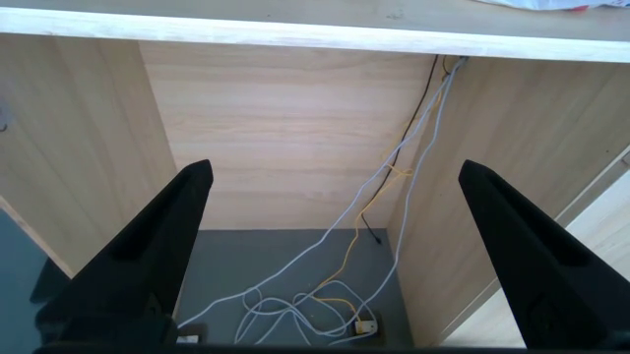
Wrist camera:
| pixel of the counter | (294, 39) |
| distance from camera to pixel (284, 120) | 887 mm. |
